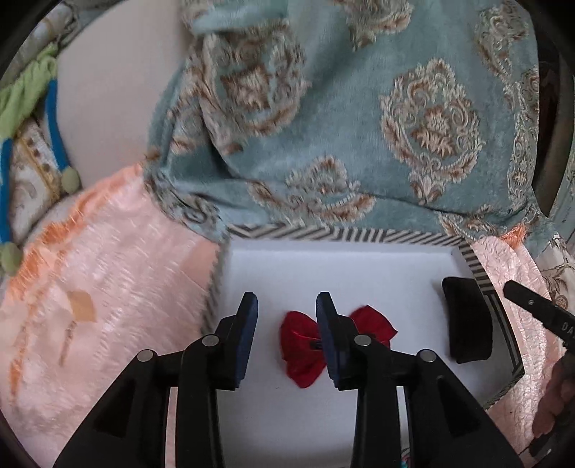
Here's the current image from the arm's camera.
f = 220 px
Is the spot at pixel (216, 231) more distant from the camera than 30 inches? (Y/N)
N

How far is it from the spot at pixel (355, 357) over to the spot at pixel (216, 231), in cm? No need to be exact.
about 23 centimetres

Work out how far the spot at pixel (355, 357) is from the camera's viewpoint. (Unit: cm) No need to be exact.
about 7 centimetres

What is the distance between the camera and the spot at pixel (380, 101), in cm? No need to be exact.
about 26 centimetres

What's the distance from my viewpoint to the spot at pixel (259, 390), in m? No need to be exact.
about 0.15 metres

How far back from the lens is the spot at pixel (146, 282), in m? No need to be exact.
about 0.21 metres

